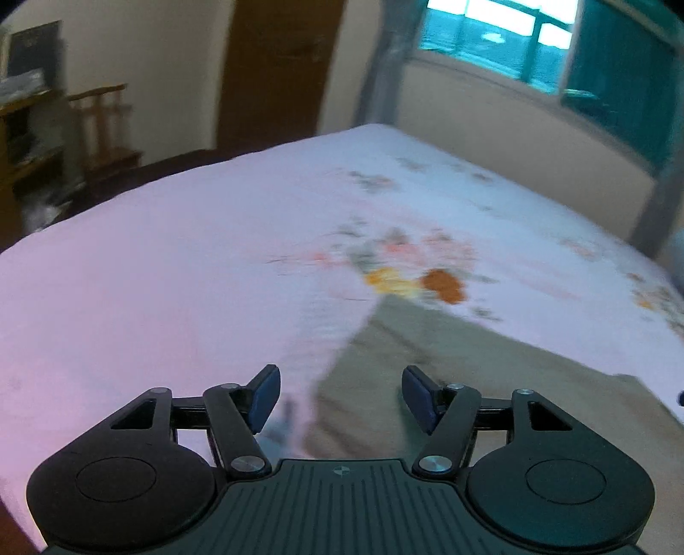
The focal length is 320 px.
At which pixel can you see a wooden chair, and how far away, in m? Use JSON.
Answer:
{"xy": [107, 124], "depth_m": 1.144}

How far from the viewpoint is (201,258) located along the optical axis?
0.284 meters

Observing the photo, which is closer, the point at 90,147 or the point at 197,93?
the point at 90,147

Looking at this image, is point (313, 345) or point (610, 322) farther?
point (610, 322)

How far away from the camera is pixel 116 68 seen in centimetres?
104.4

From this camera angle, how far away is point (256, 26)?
4.591 feet

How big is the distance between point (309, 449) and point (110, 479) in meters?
0.135

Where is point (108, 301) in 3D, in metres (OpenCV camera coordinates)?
(-0.195, 0.005, 0.212)

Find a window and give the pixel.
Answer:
(513, 39)

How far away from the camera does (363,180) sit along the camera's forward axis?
555mm

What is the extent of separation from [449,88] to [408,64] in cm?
24.6

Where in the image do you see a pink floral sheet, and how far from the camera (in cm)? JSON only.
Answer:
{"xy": [171, 256], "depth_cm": 27.4}

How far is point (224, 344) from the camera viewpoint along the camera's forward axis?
0.703ft

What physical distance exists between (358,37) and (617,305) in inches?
65.46

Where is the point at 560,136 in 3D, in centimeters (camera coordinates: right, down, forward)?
(108.5, -79.8, 118.2)

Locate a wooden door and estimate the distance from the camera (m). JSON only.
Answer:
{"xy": [278, 68], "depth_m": 1.523}

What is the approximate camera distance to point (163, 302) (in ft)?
0.753

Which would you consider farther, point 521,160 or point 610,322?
point 521,160

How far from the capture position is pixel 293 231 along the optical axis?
0.361 m

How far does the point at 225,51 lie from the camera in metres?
1.558

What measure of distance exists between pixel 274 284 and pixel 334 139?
62.8cm
